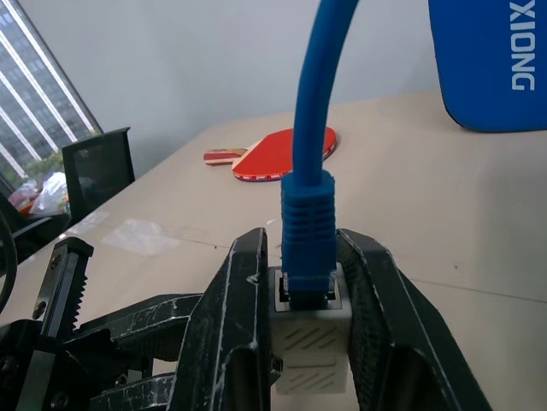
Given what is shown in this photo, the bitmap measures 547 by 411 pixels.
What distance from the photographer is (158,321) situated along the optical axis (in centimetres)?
10.9

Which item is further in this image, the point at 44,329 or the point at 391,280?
the point at 44,329

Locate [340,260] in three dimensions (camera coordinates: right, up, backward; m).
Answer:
(0.018, -0.014, -0.086)

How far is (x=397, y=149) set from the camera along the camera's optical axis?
38.9 cm

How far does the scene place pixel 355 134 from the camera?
0.472 metres

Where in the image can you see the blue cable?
[308,231]

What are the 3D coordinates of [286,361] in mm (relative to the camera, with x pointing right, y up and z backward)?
(4, -39, -84)

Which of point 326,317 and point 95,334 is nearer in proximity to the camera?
point 326,317

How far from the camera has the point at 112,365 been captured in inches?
4.80

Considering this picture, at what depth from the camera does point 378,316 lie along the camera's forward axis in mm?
62

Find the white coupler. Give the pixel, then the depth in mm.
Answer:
(308, 338), 78 mm

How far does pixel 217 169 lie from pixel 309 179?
52.2cm

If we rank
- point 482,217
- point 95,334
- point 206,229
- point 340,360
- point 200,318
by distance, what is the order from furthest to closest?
point 206,229 > point 482,217 > point 95,334 > point 340,360 > point 200,318

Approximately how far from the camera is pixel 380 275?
69 mm

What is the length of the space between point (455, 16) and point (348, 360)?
0.338 metres

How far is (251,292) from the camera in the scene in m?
0.066

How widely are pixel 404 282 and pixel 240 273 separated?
34 mm

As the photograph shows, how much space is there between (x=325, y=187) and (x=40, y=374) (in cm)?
11.2

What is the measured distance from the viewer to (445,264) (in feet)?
0.764
